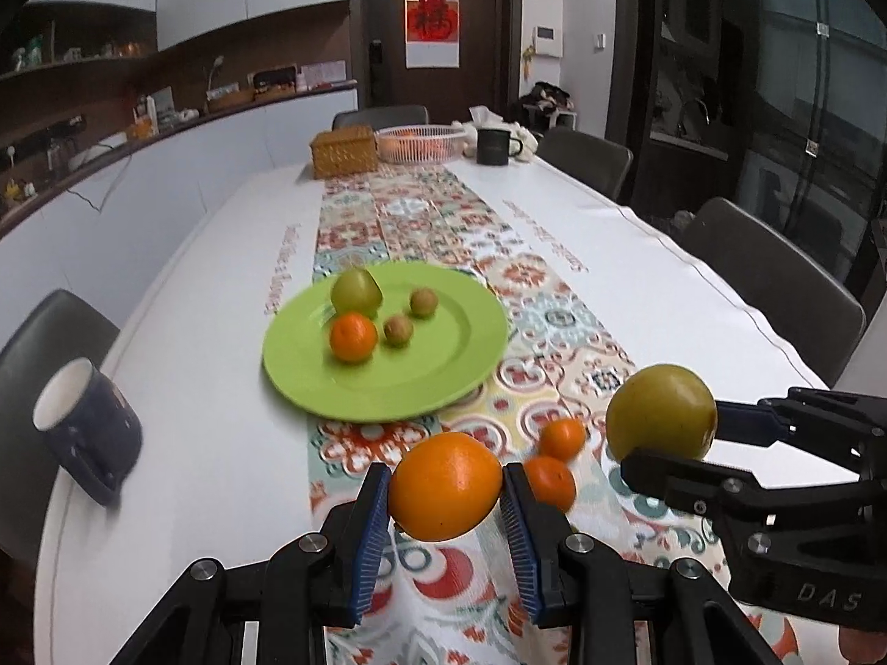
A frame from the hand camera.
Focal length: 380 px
(1) The small orange at (352, 330) narrower than 8 cm?
Solution: Yes
(2) quick one: does the small orange at (352, 330) move right or left to get to the mug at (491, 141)?
Solution: right
(3) relative to the woven box at (343, 152), is the mug left or right in the picture?
Solution: right
(4) Compared with the mug, is the green plate at (454, 350) closer to the camera or farther from it?
Solution: closer
(5) Against the woven box at (343, 152), is the small orange at (352, 330) down or up in the picture?
Solution: down
(6) In comparison to the mug, how is the small orange at (352, 330) placed relative to the camera: closer or farther?
Solution: closer
(7) Seen from the camera, does the small orange at (352, 330) have to move closer or farther to get over to the woven box at (343, 152)?
Solution: farther
